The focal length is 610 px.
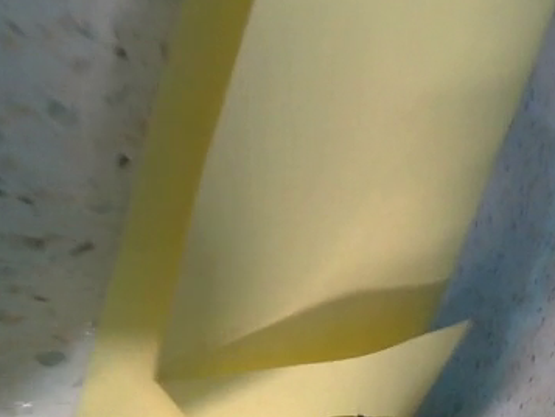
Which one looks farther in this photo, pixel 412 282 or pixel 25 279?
pixel 412 282

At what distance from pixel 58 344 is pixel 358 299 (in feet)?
0.230

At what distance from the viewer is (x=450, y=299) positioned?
173 millimetres

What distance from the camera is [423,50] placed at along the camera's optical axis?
0.130 m

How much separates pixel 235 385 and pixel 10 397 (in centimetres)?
4.4

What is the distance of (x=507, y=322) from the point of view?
0.206 m

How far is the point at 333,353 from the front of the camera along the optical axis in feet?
0.467

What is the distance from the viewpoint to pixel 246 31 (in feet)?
0.328

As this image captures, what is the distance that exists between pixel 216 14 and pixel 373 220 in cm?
6.1

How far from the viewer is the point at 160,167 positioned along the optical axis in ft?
0.321

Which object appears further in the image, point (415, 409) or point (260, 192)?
point (415, 409)

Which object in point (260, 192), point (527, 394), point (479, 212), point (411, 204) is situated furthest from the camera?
point (527, 394)

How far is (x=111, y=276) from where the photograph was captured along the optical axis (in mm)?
98

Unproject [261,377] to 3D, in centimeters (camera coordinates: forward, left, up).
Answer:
(12.8, 0.3, -3.6)

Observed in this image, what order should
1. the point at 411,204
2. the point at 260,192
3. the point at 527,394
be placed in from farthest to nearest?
the point at 527,394 > the point at 411,204 > the point at 260,192

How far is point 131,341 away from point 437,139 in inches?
3.30

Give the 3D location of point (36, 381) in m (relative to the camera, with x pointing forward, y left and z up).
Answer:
(0.095, 0.036, -0.026)

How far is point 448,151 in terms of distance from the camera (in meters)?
0.148

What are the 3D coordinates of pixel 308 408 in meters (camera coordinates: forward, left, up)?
(0.143, -0.007, -0.047)

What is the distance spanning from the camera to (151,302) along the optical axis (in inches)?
4.10

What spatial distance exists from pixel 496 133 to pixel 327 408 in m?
0.086

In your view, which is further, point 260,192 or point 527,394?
point 527,394

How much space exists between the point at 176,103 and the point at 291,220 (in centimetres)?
3.5
